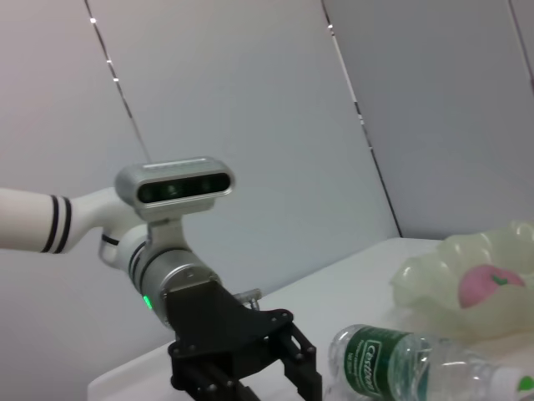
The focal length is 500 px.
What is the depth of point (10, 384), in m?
0.795
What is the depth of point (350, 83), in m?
0.952
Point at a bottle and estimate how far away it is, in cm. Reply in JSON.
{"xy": [400, 363], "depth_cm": 39.6}
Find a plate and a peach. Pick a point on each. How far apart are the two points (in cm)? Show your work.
Plate: at (434, 276), depth ≈ 59.3 cm
Peach: at (488, 283), depth ≈ 49.6 cm
Difference across the image ≈ 2.2 cm
Depth difference = 59.3 - 49.6 = 9.7 cm
Total distance = sqrt(difference across the image^2 + depth difference^2) = sqrt(2.2^2 + 9.7^2) = 9.9 cm
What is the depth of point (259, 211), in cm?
91.2
